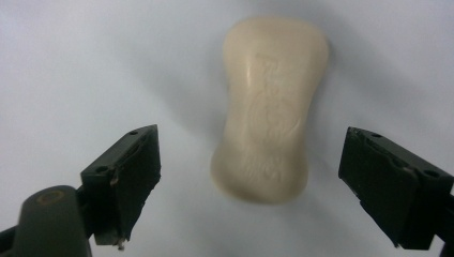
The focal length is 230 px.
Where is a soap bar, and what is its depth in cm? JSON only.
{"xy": [274, 46], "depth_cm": 10.2}
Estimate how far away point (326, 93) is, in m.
0.135
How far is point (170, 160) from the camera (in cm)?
14.6
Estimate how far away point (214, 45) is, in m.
0.133
